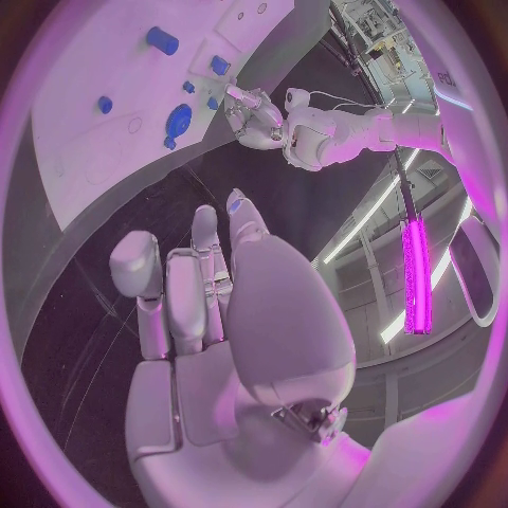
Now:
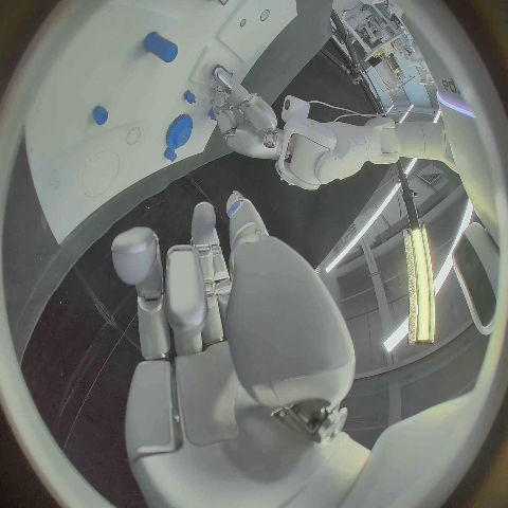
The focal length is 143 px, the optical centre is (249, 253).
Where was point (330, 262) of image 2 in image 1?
[329, 254]
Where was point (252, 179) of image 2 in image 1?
[250, 169]
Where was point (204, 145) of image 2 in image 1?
[203, 134]
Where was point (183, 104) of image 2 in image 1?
[183, 94]
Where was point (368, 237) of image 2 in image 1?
[367, 229]
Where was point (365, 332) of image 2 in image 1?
[363, 324]
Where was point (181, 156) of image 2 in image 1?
[180, 145]
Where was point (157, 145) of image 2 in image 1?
[157, 134]
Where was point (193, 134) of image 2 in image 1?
[192, 124]
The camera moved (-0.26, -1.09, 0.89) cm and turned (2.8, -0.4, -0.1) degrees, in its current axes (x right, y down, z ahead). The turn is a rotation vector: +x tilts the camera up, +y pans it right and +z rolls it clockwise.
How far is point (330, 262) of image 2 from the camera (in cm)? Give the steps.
In image 1: (329, 254)
Lens distortion: too large to triangulate
Estimated depth: about 217.5 cm
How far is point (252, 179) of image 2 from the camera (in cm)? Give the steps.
In image 1: (250, 169)
Lens distortion: too large to triangulate
Estimated depth: about 102.6 cm
